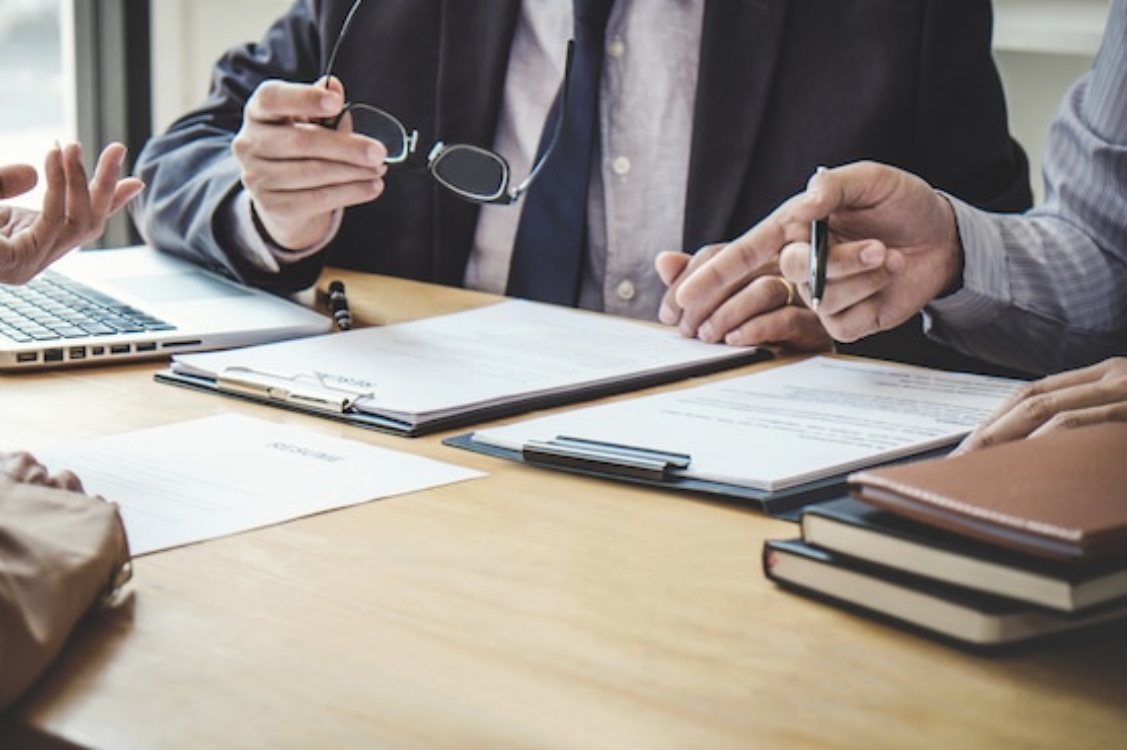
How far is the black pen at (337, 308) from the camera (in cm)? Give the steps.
Opposite edges: (333, 280), (343, 330)
True size across the line of sight ≈ 5.4 cm
Size in pixels = √((343 − 333)² + (330 − 280)²) = 51 px
Focal length ≈ 1550 px
Depth = focal length × true size / size in pixels = 1550 × 5.4 / 51 = 164.1 cm
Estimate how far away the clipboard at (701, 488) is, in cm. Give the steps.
Opposite edges: (443, 444), (847, 488)
True size across the line of sight ≈ 28.5 cm
Size in pixels = √((847 − 443)² + (488 − 444)²) = 406 px
Depth = focal length × true size / size in pixels = 1550 × 28.5 / 406 = 108.8 cm
